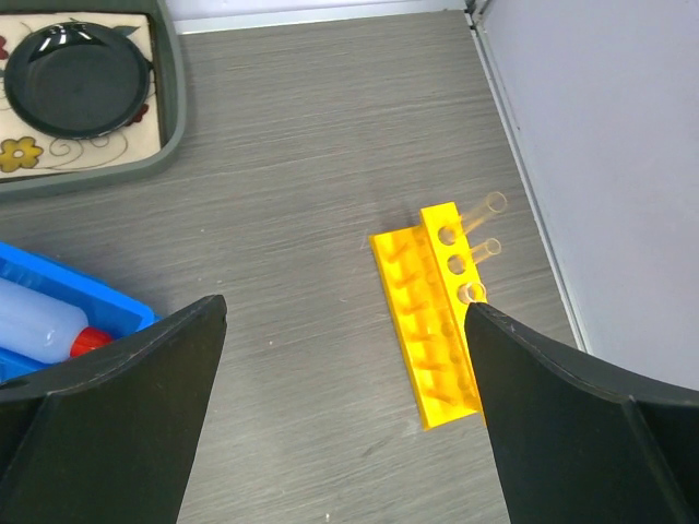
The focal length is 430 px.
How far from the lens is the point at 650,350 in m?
0.491

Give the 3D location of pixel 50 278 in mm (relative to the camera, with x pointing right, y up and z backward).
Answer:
(-272, -16, -383)

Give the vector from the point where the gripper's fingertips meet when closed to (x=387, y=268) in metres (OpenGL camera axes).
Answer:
(0.045, 0.010, -0.359)

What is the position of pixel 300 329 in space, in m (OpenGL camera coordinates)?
(-0.058, -0.077, -0.491)

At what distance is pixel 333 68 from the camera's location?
1.897 feet

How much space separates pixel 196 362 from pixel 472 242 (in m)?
0.474

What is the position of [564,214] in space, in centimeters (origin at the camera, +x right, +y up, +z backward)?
(28.6, 6.3, -57.0)

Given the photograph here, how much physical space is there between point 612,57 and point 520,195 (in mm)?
187

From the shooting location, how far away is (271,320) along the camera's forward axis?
19.19 inches

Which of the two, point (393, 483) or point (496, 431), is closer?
point (496, 431)

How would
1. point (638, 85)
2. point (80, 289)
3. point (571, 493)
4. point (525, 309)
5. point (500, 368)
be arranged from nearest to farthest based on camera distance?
point (571, 493)
point (500, 368)
point (80, 289)
point (638, 85)
point (525, 309)

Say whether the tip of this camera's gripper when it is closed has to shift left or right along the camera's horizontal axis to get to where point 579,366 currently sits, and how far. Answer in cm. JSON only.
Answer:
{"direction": "right", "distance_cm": 5.0}

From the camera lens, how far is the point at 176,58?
1.556 ft

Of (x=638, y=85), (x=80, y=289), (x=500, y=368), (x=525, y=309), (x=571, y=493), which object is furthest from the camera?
(x=525, y=309)

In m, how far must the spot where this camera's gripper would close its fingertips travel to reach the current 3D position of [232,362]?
0.358

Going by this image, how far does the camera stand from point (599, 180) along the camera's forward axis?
507 mm

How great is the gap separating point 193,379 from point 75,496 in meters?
0.050

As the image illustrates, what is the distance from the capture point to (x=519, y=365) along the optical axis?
0.337ft

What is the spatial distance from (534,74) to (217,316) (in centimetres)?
58.3

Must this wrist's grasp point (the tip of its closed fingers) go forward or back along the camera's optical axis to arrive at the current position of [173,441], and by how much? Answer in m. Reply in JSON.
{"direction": "back", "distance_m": 0.040}

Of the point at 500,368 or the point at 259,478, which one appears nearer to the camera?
the point at 500,368

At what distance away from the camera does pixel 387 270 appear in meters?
0.508

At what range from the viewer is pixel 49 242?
467 mm

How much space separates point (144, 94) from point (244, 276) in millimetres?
240

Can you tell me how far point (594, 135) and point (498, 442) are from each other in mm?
496

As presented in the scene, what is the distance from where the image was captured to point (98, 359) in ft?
0.295

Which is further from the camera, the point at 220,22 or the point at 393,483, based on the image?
the point at 220,22
